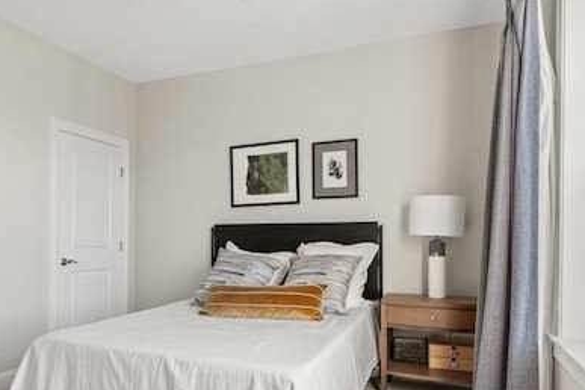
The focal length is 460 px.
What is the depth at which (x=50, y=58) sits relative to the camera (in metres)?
3.60

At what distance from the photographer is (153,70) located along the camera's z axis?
4239 millimetres

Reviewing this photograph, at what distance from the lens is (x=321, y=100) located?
3.90 m

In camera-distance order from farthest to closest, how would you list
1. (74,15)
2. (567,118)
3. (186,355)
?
(74,15)
(567,118)
(186,355)

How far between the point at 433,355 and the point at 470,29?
7.67 ft

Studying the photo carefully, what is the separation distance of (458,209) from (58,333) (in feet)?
8.38

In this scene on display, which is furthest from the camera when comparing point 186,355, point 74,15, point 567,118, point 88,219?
point 88,219

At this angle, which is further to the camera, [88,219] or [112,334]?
[88,219]

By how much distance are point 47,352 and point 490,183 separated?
2334 millimetres

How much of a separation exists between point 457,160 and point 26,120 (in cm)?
318

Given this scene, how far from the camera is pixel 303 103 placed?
3.95 meters

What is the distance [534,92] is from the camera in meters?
2.23

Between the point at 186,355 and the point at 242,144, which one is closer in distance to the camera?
the point at 186,355

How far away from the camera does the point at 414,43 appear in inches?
145

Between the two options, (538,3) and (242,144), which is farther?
(242,144)

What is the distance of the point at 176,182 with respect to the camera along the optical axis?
4.32 metres

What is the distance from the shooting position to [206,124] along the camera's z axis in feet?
14.0

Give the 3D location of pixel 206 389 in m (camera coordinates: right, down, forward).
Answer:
(-0.34, 0.77, 1.74)

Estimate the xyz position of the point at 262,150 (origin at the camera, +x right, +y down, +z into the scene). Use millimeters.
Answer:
(-271, -370, 4038)

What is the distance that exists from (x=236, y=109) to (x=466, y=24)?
189 centimetres

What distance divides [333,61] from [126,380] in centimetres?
293

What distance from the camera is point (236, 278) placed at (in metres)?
3.24

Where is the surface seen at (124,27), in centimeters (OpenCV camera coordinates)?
(-123, -120, 342)
